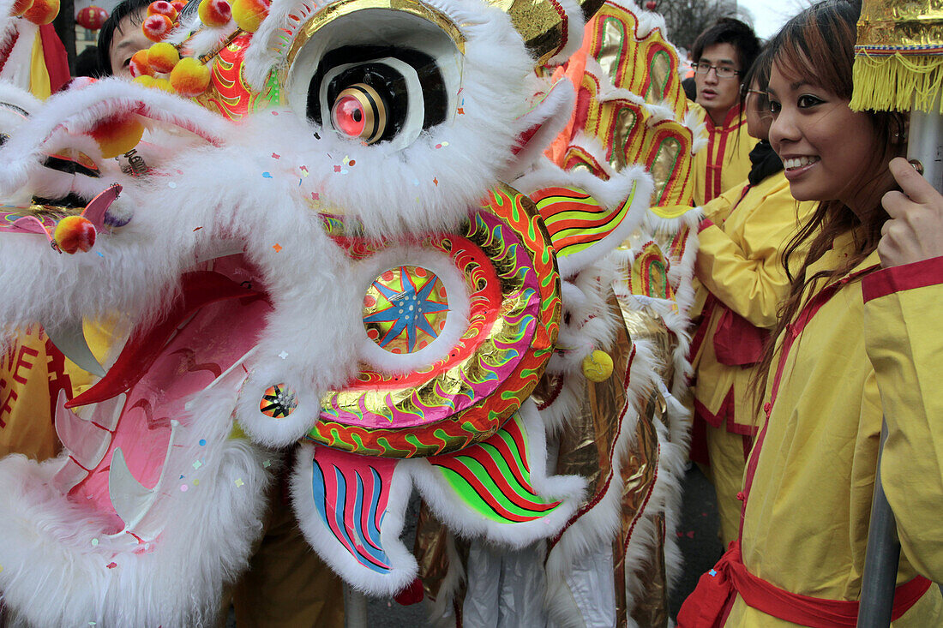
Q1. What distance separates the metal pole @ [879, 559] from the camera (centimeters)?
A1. 114.2 centimeters

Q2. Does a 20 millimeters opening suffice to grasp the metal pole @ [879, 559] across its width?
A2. No

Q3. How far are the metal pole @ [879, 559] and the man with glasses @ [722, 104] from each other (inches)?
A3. 87.7 inches

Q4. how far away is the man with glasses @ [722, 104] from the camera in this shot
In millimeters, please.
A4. 3142 millimeters

